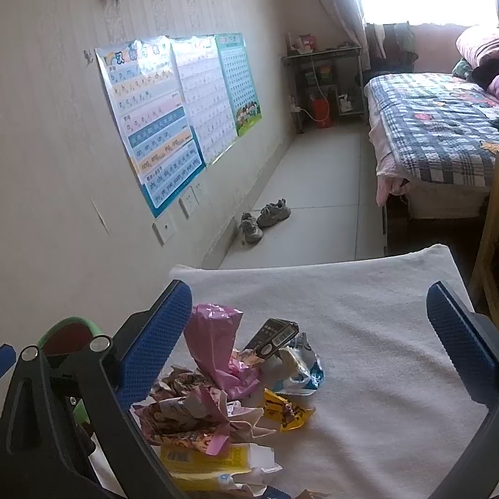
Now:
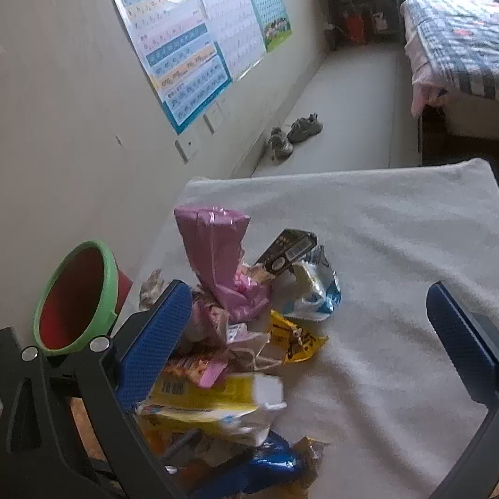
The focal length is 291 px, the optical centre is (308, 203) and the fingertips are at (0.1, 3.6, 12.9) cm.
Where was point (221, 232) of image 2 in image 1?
[219, 325]
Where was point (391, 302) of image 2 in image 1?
[367, 376]
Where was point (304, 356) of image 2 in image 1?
[296, 425]
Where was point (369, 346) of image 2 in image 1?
[353, 414]
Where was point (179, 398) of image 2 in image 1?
[184, 464]
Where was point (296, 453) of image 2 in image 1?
out of view
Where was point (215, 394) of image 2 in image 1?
[218, 461]
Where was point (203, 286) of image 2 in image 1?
[202, 371]
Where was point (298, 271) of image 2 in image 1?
[284, 355]
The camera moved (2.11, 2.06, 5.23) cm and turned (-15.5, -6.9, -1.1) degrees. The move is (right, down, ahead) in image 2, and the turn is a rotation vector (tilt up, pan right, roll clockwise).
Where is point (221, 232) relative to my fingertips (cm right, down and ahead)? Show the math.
Match in image 1: (219, 325)
Lens distortion: too large to triangulate
Estimated depth: about 26.3 cm
Right of the camera: about -8.2 cm
Down from the camera: about 2.7 cm
From the fingertips = (right, down, depth) - fingertips = (-8.2, 2.7, 26.3) - (0.1, 3.6, 12.9) = (-8.3, -0.9, 13.4) cm
Between the fingers? no
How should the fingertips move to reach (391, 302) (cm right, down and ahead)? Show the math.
Match in image 1: (367, 376)
Lens distortion: too large to triangulate
Estimated depth: about 28.8 cm
Right of the camera: about 8.7 cm
Down from the camera: about 10.5 cm
From the fingertips = (right, down, depth) - fingertips = (8.7, 10.5, 28.8) - (0.1, 3.6, 12.9) = (8.6, 6.9, 15.9) cm
Between the fingers? no
